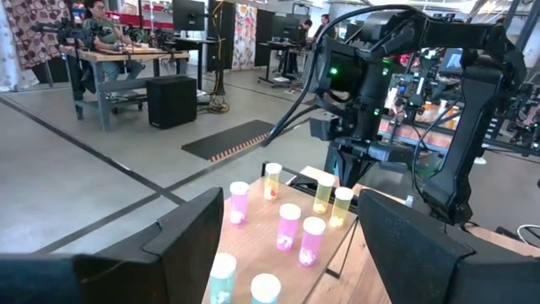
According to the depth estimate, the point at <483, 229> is 709 mm from the camera.
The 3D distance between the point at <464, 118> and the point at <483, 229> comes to 374 mm.
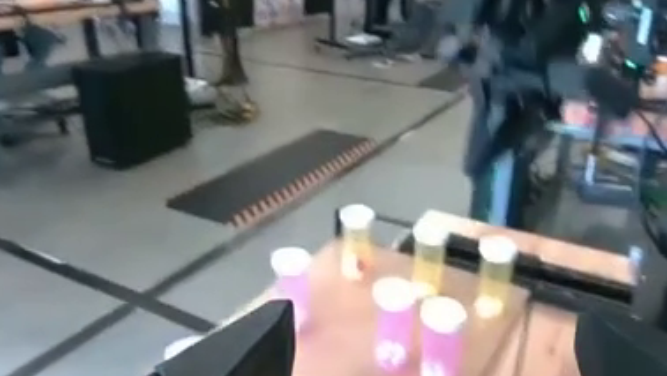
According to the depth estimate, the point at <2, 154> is 3610 mm from the camera.
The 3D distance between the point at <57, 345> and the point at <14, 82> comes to 1906 mm.
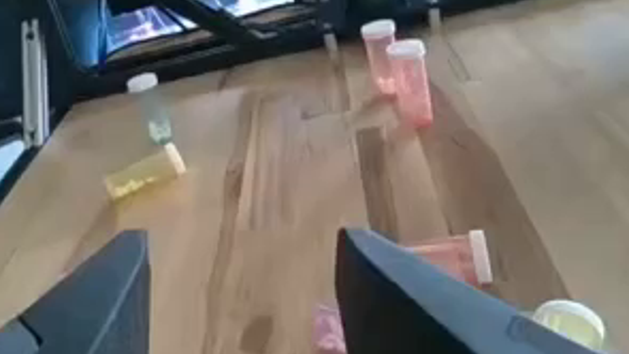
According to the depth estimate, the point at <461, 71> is 607 mm from the camera.
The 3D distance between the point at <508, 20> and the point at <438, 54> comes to 87 mm.
